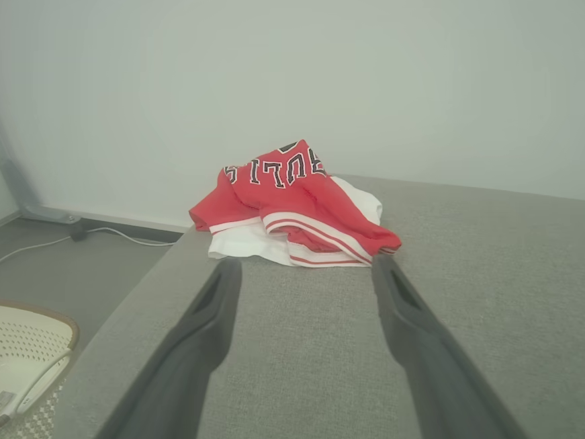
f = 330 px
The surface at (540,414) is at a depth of 21 cm.
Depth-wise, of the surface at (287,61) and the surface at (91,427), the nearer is the surface at (91,427).
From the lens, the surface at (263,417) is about 23 cm away.
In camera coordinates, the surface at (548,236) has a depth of 38 cm.
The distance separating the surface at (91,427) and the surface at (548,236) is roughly 51 cm.
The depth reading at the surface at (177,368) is 7 cm.
